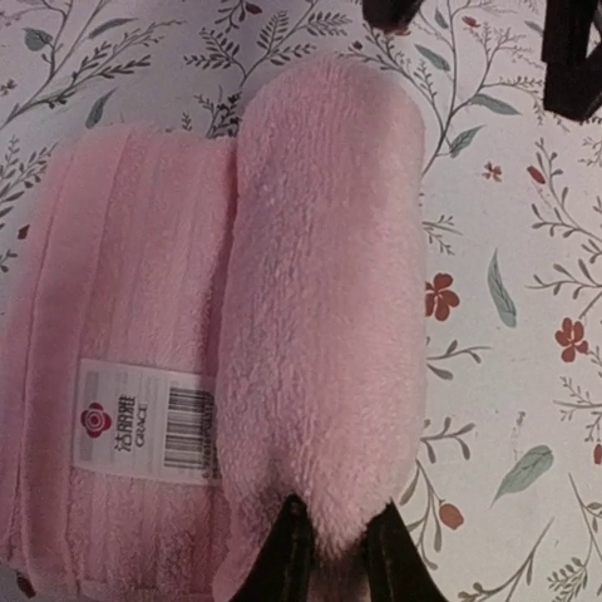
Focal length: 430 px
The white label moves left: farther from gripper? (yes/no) yes
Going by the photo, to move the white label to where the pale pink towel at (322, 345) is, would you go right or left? right
